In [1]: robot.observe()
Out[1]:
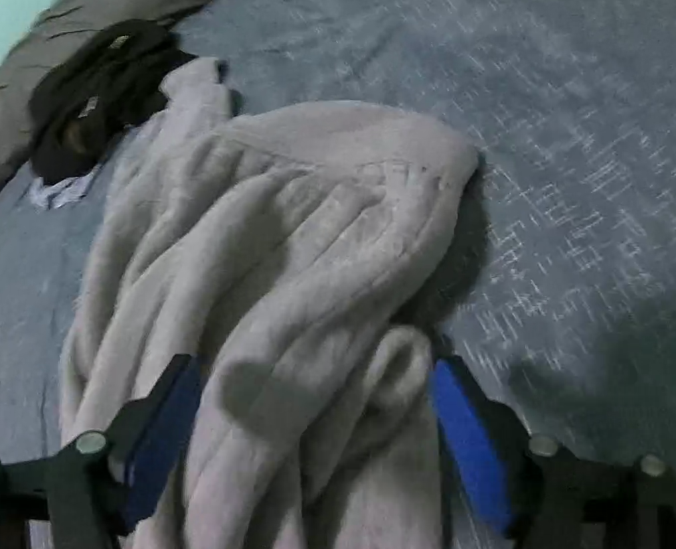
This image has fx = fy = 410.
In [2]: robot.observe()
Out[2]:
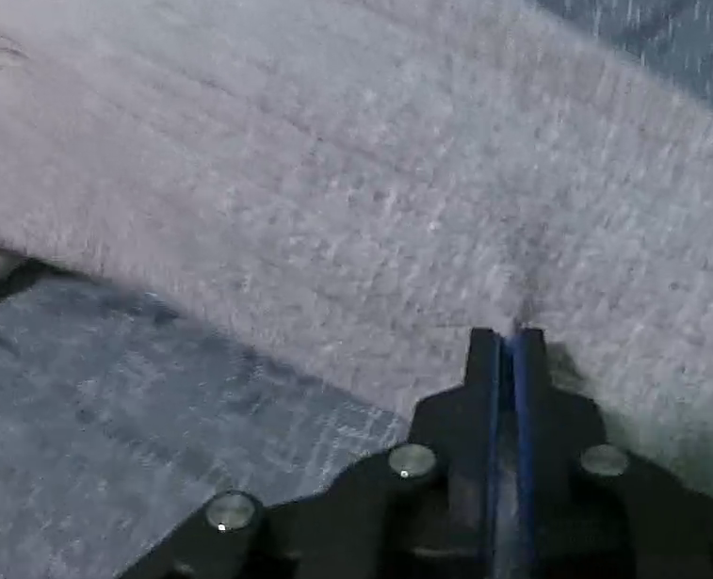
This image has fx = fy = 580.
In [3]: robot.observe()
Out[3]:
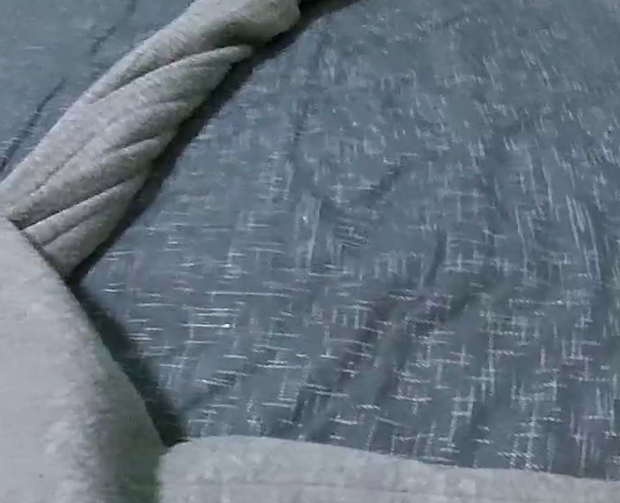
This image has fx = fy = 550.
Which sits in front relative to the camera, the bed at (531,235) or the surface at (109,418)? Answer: the surface at (109,418)
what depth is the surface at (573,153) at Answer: 0.284 meters
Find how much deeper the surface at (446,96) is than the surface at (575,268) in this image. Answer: 0.095 meters
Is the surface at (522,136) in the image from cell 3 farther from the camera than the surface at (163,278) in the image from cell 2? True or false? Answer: true
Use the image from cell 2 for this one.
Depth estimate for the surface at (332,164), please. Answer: 0.163 meters
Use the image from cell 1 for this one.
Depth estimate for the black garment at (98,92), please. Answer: 0.431 meters
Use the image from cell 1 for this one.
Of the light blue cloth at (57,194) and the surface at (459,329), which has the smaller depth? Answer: the surface at (459,329)
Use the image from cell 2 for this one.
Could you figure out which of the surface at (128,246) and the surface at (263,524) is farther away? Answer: the surface at (128,246)
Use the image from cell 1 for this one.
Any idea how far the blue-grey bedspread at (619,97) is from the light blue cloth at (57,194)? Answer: 0.637 meters
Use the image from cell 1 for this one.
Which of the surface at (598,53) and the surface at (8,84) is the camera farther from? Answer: the surface at (8,84)
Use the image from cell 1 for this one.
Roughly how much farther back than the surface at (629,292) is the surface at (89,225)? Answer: 0.255 meters
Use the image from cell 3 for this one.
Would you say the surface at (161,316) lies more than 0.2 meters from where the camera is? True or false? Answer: true
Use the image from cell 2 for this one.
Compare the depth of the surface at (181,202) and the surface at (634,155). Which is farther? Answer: the surface at (181,202)
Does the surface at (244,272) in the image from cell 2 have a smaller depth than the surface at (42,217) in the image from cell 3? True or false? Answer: true
